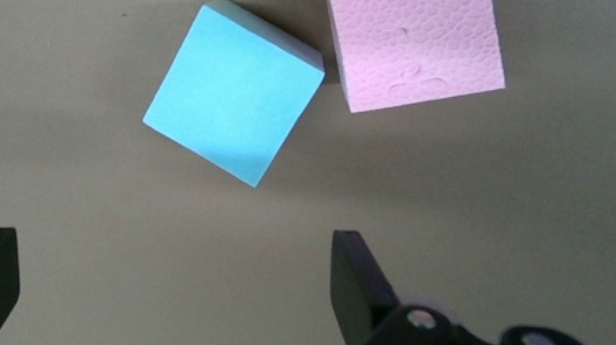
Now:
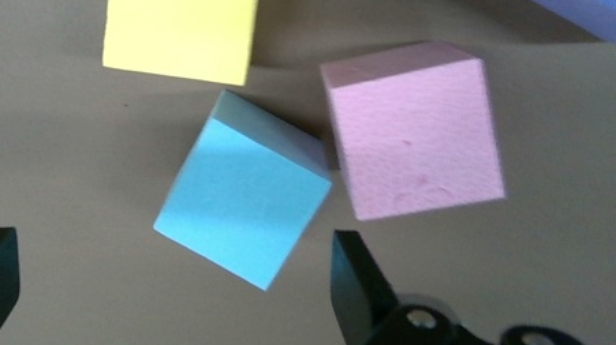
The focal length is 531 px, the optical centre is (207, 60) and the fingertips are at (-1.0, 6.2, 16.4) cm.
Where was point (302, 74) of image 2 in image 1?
out of view
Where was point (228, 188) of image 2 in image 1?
[219, 80]
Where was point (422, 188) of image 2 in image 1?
[418, 78]
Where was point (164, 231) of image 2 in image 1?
[153, 124]
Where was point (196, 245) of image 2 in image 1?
[185, 138]
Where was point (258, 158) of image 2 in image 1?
[250, 48]
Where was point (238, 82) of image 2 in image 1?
out of view
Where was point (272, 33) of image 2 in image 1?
out of view
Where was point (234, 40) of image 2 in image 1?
out of view
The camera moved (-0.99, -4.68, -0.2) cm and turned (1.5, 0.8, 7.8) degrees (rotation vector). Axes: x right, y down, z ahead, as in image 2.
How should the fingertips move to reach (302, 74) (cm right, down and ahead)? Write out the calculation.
In image 1: out of view, so can't triangulate
Depth by eye ~ 27.9 cm
Right of the camera = (x - centre x) * depth / focal length = (302 - 207) * 27.9 / 531 = 5.0 cm
Down from the camera = (y - centre y) * depth / focal length = (74 - 60) * 27.9 / 531 = 0.7 cm
Offset = (right, down, depth) - fingertips = (5.0, 0.7, 27.9) - (-1.0, 6.2, 16.4) = (6.0, -5.5, 11.5) cm
If I closed now, would that point be between the fingertips? no
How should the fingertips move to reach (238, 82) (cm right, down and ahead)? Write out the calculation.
In image 1: out of view, so can't triangulate
Depth by eye ~ 22.4 cm
Right of the camera = (x - centre x) * depth / focal length = (238 - 207) * 22.4 / 531 = 1.3 cm
Down from the camera = (y - centre y) * depth / focal length = (82 - 60) * 22.4 / 531 = 0.9 cm
Offset = (right, down, depth) - fingertips = (1.3, 0.9, 22.4) - (-1.0, 6.2, 16.4) = (2.3, -5.3, 6.0) cm
If I closed now, would that point be between the fingertips? no
